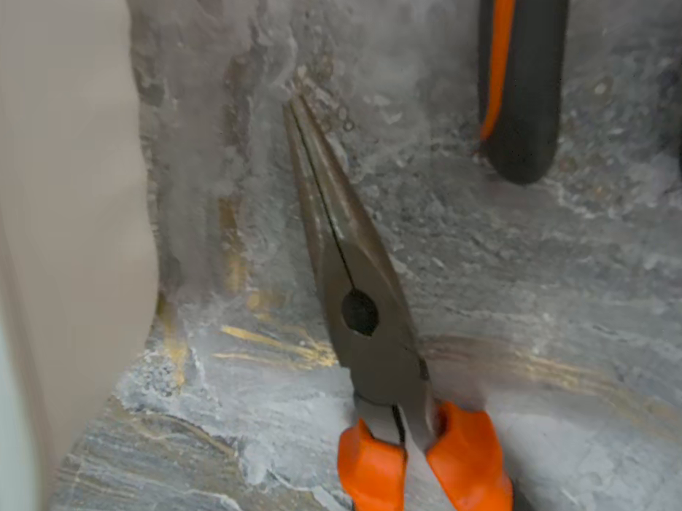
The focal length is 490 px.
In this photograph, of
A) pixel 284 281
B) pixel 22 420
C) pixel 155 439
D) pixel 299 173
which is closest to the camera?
pixel 22 420

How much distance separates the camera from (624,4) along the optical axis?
0.315 ft

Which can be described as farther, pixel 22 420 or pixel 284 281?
pixel 284 281

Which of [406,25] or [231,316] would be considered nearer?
[406,25]

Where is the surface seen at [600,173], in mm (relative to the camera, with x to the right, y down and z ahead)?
(55, -16, 106)

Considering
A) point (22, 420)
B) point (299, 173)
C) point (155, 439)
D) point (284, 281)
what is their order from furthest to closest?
point (155, 439)
point (284, 281)
point (299, 173)
point (22, 420)

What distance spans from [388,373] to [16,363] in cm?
7.4

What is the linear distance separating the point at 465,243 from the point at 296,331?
48 millimetres

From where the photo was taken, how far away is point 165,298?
5.14 inches

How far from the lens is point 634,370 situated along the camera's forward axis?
0.119 m

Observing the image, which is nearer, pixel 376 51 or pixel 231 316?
pixel 376 51

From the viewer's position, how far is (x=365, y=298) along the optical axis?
0.108 m

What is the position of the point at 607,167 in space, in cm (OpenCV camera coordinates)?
(5.6, -1.7, 10.6)

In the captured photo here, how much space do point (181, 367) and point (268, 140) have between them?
6.6cm

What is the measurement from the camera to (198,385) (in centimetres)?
13.9

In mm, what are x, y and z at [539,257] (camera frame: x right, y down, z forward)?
(45, 1, 114)

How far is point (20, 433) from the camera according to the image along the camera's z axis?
2.56 inches

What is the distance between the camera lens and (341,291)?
0.348 feet

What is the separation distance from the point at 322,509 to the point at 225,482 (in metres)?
0.031

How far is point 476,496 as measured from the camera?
113mm

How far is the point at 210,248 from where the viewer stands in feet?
0.408

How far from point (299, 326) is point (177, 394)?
44mm

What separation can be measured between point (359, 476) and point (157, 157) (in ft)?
0.286
